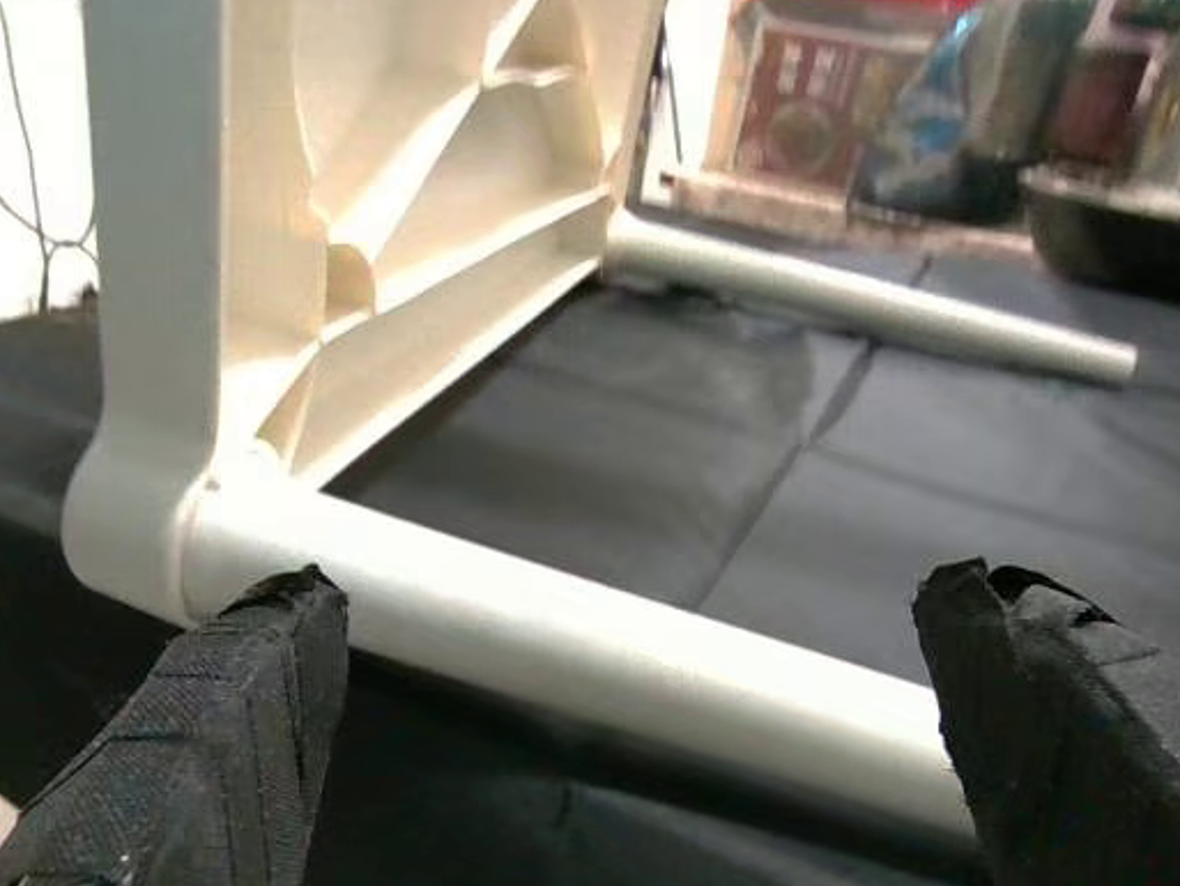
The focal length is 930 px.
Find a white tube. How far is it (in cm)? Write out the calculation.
Position in the image: (912, 316)
Endpoints: (607, 237), (1129, 375)
Size in pixels = √((1129 - 607)² + (375 - 237)²) = 540 px
Actual size ≈ 35.8 cm
Distance = focal length · actual size / size in pixels = 930 · 35.8 / 540 = 61.7 cm
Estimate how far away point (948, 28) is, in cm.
109.4
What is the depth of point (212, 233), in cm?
21.4
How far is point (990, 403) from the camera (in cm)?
53.9
